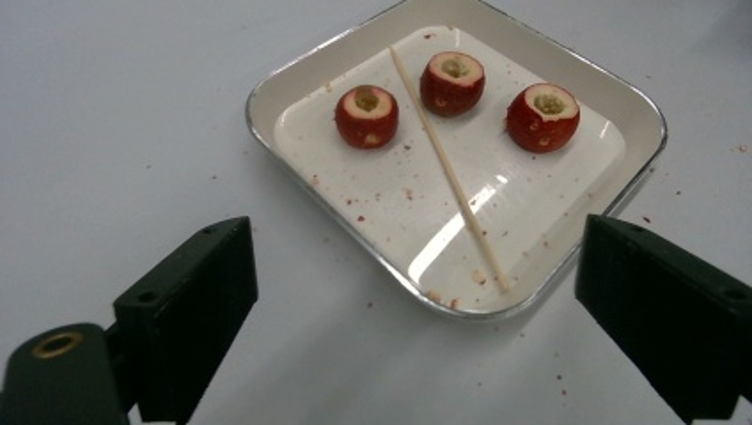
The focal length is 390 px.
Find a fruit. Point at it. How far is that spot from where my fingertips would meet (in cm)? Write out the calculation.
Where the fingertips would meet: pixel (409, 238), depth ≈ 11.4 cm
Fruit: pixel (453, 78), depth ≈ 17.6 cm
Ahead = object depth - fingertip depth = 17.6 - 11.4 = 6.2 cm
Right of the fingertips ≈ 2.5 cm
Down from the fingertips ≈ -6.9 cm
Total distance = sqrt(ahead^2 + right^2 + down^2) = sqrt(6.2^2 + 2.5^2 + (-6.9)^2) = 9.6 cm
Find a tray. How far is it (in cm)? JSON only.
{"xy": [382, 190], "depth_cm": 16.9}
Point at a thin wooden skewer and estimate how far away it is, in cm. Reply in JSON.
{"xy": [469, 215], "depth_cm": 16.3}
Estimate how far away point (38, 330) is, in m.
0.140
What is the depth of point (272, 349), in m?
0.138
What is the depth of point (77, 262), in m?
0.154
